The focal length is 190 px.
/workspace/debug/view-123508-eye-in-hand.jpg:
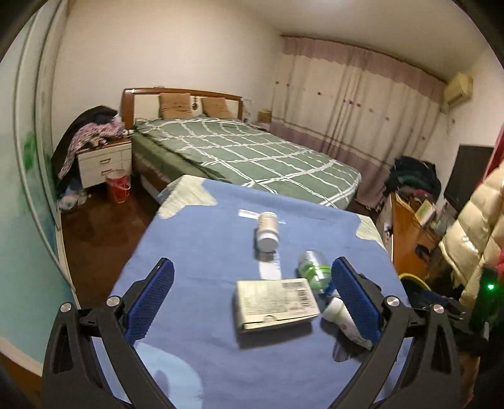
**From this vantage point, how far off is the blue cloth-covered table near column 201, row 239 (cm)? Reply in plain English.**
Its depth is about 37 centimetres.

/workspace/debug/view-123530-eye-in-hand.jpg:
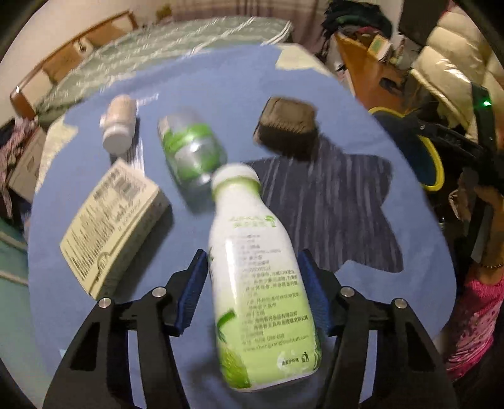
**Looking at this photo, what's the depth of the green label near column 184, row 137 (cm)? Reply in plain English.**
Roughly 15 centimetres.

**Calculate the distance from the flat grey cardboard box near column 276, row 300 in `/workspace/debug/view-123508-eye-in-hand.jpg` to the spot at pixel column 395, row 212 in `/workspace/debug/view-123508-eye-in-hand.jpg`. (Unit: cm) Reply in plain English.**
I'd say 155 centimetres.

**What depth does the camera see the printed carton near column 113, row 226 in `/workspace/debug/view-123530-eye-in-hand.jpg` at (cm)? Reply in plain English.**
Looks like 13 centimetres.

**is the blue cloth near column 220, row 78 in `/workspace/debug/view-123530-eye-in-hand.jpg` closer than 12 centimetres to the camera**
No

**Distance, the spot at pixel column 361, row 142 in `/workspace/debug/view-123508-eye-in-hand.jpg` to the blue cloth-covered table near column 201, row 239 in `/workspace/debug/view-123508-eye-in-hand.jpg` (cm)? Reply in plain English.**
Approximately 298 centimetres.

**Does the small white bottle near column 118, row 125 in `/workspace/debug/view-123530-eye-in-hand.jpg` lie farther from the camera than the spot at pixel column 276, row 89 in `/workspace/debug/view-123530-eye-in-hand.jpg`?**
No

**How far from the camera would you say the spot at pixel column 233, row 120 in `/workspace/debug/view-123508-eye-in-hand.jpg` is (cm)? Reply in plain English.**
263 centimetres.

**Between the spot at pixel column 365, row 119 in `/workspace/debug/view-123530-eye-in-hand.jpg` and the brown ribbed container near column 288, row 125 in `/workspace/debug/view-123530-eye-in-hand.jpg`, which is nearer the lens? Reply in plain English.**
Going with the brown ribbed container near column 288, row 125 in `/workspace/debug/view-123530-eye-in-hand.jpg`.

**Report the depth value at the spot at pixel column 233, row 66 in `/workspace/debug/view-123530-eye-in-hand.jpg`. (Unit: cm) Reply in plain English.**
Roughly 28 centimetres from the viewpoint.

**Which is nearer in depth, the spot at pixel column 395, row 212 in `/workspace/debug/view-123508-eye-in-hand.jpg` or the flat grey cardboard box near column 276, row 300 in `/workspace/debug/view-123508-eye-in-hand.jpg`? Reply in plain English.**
Should be the flat grey cardboard box near column 276, row 300 in `/workspace/debug/view-123508-eye-in-hand.jpg`.

